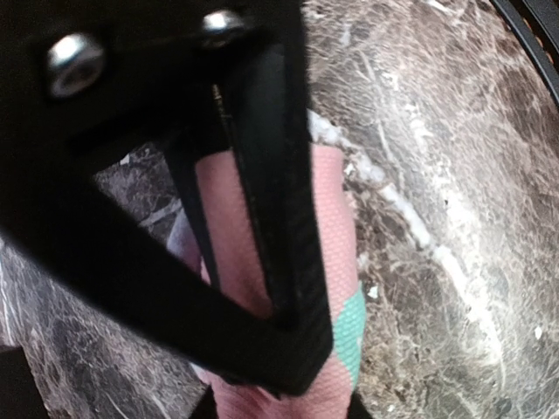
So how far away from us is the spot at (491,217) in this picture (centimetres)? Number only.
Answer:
8.3
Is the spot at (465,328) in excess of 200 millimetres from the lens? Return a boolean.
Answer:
False
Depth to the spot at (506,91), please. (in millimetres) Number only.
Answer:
81
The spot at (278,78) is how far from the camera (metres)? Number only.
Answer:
0.046
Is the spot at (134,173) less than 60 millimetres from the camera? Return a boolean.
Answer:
False
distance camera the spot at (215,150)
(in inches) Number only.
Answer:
2.5
